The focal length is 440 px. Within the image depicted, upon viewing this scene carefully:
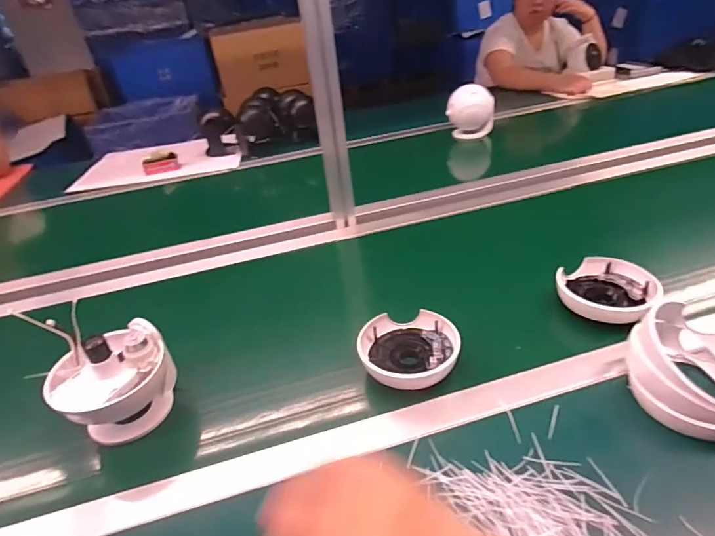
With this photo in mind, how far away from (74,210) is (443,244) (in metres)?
1.00

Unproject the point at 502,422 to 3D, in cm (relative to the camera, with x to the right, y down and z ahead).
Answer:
(15.0, 16.0, 45.5)

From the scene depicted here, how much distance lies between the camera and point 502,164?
200.0 centimetres

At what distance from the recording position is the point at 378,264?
981mm

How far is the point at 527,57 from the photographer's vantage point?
1.88 metres

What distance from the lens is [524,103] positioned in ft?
5.64

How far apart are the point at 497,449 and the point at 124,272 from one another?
67.6 centimetres

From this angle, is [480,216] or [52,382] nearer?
[52,382]

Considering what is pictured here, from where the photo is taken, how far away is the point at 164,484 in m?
0.44

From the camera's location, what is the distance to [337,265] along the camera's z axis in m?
0.94

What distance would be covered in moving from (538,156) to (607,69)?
41.8 cm

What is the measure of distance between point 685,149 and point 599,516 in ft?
3.54

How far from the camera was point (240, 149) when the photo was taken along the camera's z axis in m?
1.36

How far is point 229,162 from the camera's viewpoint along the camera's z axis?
1399mm

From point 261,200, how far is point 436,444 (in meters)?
1.06

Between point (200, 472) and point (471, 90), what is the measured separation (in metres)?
1.11

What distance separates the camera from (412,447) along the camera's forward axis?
441 mm

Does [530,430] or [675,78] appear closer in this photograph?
[530,430]

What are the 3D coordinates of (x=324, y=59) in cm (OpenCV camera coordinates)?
(-5.4, -34.0, 71.5)

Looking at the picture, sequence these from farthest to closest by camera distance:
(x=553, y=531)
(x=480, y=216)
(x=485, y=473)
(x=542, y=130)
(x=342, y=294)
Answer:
(x=542, y=130) → (x=480, y=216) → (x=342, y=294) → (x=485, y=473) → (x=553, y=531)

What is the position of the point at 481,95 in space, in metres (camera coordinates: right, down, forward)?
(0.335, -0.469, 1.193)

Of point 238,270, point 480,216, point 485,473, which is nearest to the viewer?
point 485,473

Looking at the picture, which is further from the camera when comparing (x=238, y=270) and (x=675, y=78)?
(x=675, y=78)
